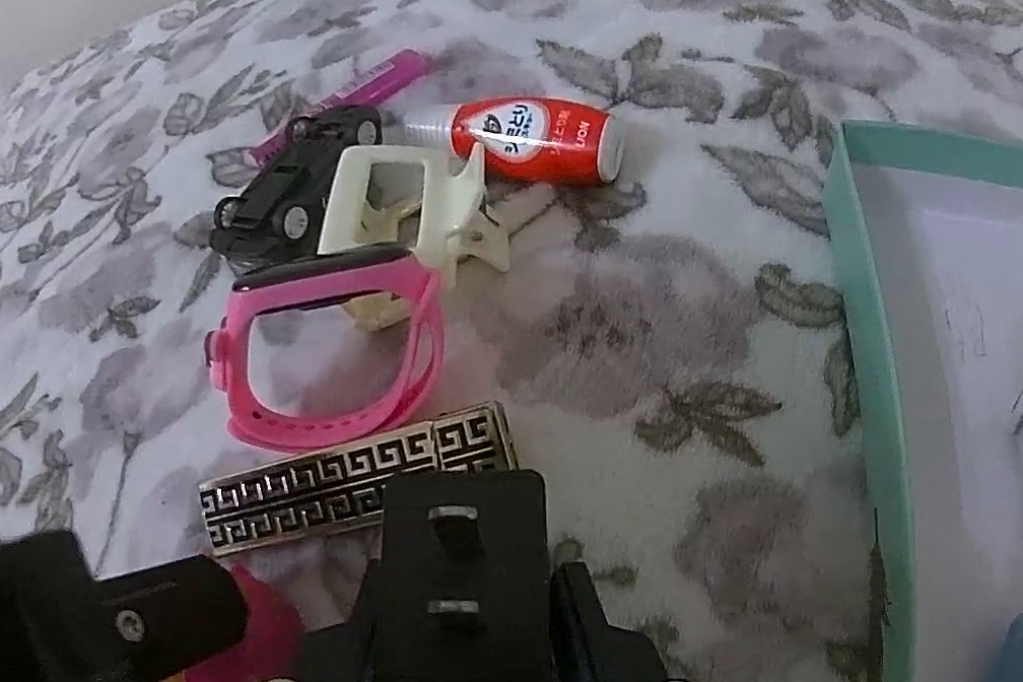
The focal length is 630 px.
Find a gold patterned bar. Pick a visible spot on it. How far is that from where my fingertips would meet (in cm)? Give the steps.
Where the fingertips would meet: pixel (475, 585), depth ≈ 12.9 cm
Gold patterned bar: pixel (320, 493), depth ≈ 14.3 cm
Forward = object depth - fingertip depth = 14.3 - 12.9 = 1.4 cm
Right of the fingertips ≈ -3.6 cm
Down from the fingertips ≈ -1.8 cm
Distance = sqrt(forward^2 + right^2 + down^2) = sqrt(1.4^2 + (-3.6)^2 + (-1.8)^2) = 4.3 cm
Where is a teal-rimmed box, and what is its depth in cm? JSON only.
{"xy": [867, 145], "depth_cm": 13.7}
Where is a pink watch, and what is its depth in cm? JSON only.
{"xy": [315, 282], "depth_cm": 13.8}
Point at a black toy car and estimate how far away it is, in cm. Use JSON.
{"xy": [269, 222], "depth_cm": 17.9}
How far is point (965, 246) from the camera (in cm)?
13.8
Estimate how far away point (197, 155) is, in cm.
25.4
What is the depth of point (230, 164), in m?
0.242
